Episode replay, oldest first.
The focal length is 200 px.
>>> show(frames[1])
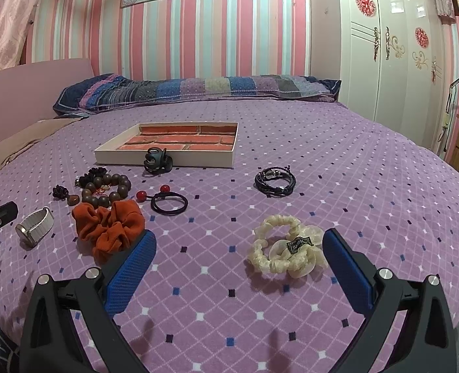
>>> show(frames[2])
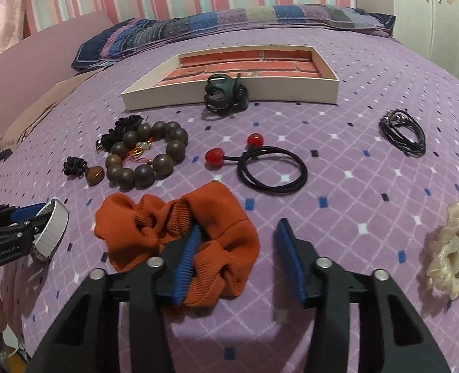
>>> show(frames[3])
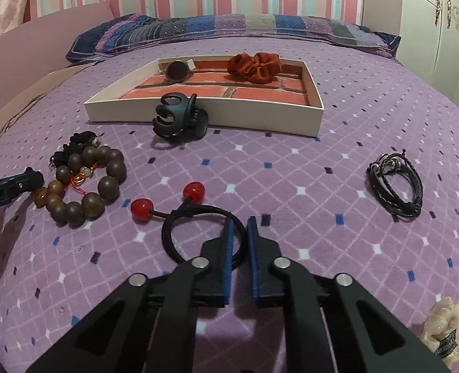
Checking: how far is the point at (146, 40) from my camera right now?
about 877 mm
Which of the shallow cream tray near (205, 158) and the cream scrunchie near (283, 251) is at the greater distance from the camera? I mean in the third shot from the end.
the shallow cream tray
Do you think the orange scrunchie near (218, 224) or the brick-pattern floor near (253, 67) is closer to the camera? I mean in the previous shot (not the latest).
the orange scrunchie
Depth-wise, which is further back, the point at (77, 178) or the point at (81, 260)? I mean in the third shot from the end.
the point at (77, 178)
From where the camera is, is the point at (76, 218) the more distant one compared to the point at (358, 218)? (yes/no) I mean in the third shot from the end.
no
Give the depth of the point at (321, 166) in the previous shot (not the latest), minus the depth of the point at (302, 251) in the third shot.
41 mm
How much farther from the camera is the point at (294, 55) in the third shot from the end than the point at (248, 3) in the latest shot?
477 mm
